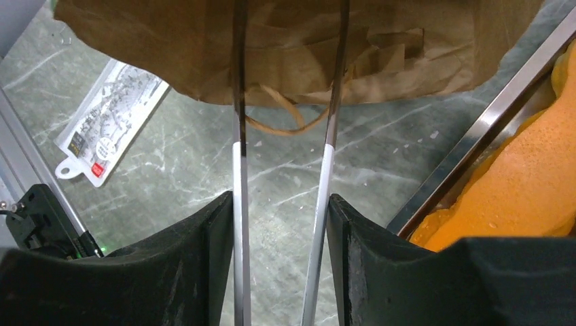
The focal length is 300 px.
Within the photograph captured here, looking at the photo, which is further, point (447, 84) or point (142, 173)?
point (142, 173)

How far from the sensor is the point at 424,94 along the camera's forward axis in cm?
22.1

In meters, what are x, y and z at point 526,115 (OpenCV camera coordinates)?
(0.164, -0.032, 0.205)

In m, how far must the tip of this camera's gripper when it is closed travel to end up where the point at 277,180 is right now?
0.111

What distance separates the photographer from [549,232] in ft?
0.568

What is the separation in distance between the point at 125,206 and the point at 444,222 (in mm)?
298

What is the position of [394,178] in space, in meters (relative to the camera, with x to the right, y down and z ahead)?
(0.080, 0.013, 0.233)

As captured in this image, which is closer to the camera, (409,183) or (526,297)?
(526,297)

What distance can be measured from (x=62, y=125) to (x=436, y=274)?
411 mm

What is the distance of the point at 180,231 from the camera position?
9.3 cm

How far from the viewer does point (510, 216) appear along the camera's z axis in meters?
0.181

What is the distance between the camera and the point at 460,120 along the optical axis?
0.220 metres

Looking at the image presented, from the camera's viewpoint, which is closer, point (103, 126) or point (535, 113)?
point (535, 113)

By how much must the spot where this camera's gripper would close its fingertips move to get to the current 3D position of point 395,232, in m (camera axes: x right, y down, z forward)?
(0.083, 0.035, 0.072)

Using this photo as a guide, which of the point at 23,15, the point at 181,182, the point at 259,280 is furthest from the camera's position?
the point at 23,15

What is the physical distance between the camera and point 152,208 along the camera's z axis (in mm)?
296

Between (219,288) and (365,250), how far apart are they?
0.209 ft

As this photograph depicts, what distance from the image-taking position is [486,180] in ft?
0.628

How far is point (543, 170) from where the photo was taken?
0.178 m

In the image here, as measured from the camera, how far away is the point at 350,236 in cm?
8.7

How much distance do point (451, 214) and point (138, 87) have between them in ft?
0.999

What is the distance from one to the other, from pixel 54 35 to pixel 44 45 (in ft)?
0.061

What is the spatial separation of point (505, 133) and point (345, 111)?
11.7cm

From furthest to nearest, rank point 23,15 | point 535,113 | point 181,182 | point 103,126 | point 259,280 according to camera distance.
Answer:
point 23,15 → point 103,126 → point 181,182 → point 259,280 → point 535,113

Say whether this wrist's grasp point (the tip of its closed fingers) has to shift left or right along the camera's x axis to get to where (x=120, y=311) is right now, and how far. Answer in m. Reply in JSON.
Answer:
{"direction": "left", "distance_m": 0.026}

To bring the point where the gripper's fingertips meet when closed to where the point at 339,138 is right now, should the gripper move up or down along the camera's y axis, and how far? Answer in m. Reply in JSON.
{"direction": "up", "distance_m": 0.038}

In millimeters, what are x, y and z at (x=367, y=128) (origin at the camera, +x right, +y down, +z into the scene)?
(60, -27, 239)
